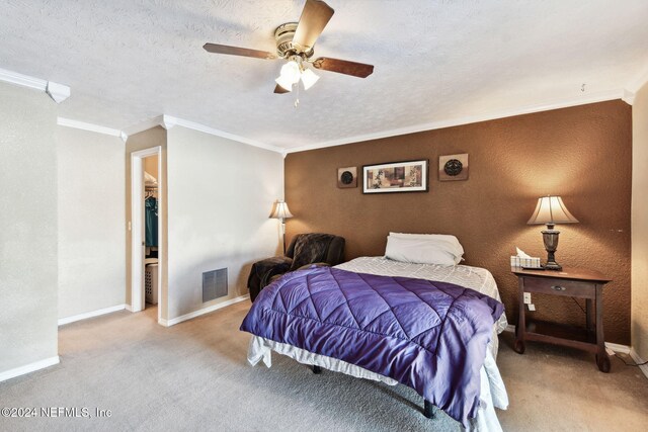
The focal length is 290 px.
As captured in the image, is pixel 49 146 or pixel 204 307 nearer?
pixel 49 146

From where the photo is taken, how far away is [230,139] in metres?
3.87

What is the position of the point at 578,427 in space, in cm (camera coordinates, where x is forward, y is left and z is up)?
(167, -149, -124)

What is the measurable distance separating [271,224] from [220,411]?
2955mm

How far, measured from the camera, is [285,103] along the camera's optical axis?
2803 millimetres

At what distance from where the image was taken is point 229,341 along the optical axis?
110 inches

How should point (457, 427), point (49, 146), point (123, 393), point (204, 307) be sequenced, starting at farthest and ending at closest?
point (204, 307)
point (49, 146)
point (123, 393)
point (457, 427)

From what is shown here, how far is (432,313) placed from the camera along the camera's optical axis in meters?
1.64

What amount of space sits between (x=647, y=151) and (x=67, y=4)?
3.94 m

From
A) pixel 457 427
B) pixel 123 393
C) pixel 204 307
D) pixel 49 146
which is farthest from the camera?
pixel 204 307

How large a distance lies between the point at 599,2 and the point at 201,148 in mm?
3574

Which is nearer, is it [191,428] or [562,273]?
[191,428]

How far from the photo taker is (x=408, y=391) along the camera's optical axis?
79.4 inches

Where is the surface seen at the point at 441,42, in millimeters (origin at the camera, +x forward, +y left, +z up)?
(1794, -739, 1084)

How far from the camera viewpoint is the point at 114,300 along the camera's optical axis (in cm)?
371

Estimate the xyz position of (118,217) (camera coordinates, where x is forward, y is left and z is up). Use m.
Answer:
(3.73, 2.67, -0.01)

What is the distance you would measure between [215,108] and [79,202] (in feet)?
6.72

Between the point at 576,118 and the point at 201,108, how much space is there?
3.65 m

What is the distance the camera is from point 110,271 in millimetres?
3658

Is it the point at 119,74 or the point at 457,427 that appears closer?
the point at 457,427

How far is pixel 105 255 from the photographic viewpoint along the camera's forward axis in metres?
3.61

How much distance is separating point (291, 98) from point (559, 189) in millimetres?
2734

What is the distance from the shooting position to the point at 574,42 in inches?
70.9
